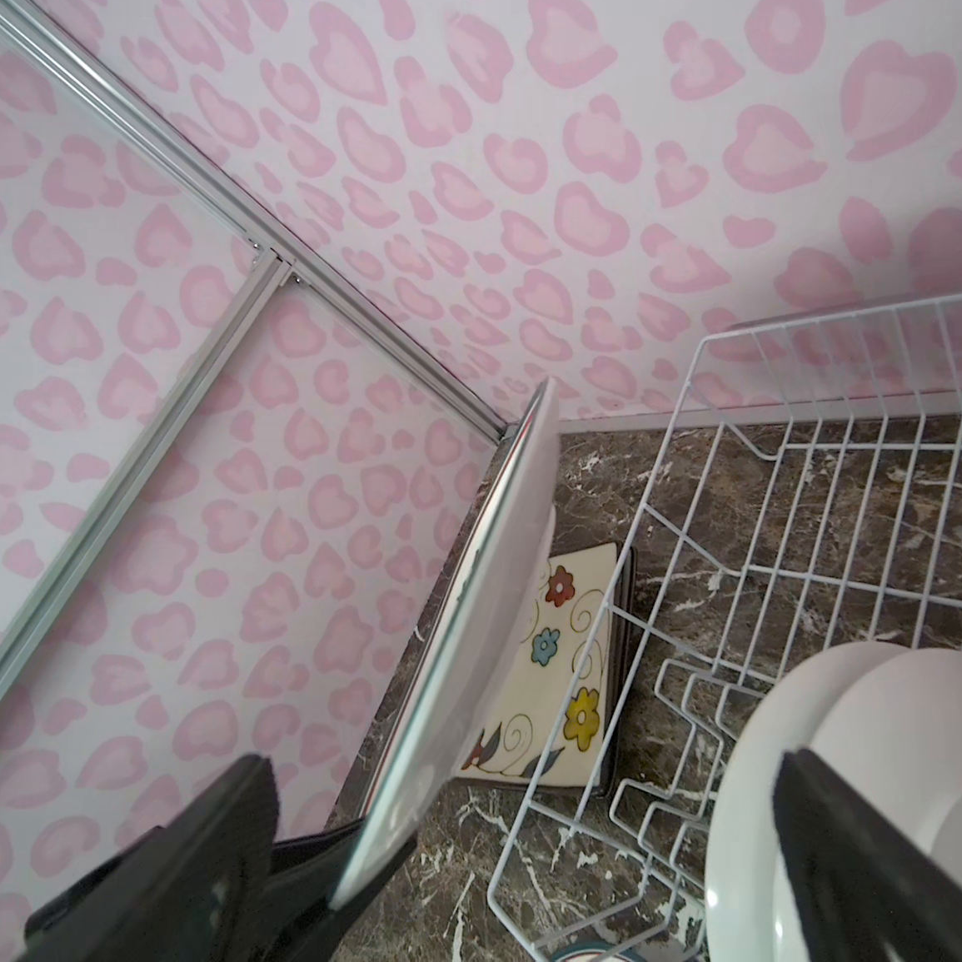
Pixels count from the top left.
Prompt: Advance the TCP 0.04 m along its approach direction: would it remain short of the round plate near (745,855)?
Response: Yes.

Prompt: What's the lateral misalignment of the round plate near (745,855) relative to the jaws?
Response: Right by 0.09 m.

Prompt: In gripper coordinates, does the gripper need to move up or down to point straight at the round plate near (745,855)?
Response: Down.

